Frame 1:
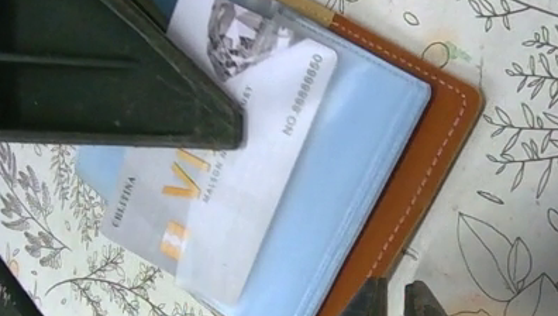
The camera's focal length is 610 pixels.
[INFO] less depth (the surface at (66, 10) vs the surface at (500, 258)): The surface at (500, 258)
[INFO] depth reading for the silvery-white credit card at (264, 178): 0.189m
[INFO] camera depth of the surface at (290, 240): 0.181m
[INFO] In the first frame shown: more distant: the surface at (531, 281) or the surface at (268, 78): The surface at (268, 78)
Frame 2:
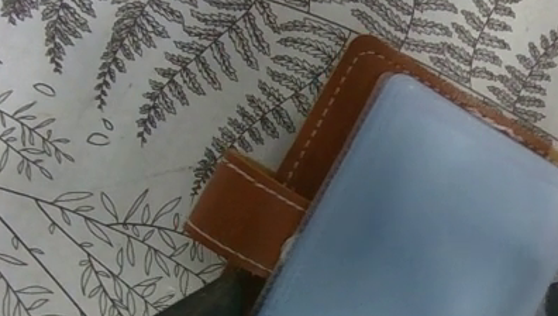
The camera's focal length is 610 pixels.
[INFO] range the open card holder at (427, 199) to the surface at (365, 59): 0.039m
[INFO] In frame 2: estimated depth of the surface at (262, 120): 0.158m
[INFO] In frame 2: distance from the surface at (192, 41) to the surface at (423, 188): 0.067m
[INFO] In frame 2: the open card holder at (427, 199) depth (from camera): 0.139m
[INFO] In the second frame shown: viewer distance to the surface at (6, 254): 0.163m
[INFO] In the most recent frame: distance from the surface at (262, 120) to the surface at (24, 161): 0.058m
